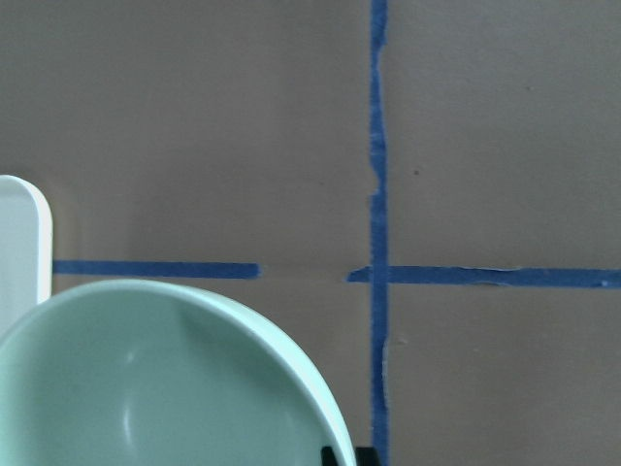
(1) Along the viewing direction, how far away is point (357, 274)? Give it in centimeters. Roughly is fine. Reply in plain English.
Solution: The z-distance from the camera to point (357, 274) is 26 cm.
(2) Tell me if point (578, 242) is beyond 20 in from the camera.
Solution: No
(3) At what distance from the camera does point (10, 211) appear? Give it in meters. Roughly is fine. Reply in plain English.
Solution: Along the camera's viewing axis, point (10, 211) is 0.32 m out.
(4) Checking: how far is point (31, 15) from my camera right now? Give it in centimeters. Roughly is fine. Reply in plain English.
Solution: From where the picture was taken, point (31, 15) is about 33 cm away.
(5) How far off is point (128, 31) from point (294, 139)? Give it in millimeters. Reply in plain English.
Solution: The segment joining point (294, 139) and point (128, 31) has a length of 143 mm.
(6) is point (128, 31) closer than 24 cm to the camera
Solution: No
